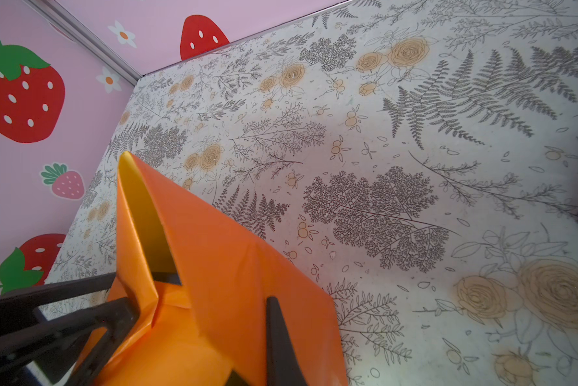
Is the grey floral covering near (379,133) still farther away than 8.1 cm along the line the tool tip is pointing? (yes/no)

Yes.

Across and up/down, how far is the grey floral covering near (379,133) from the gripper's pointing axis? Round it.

Move 12 cm right and 3 cm up.

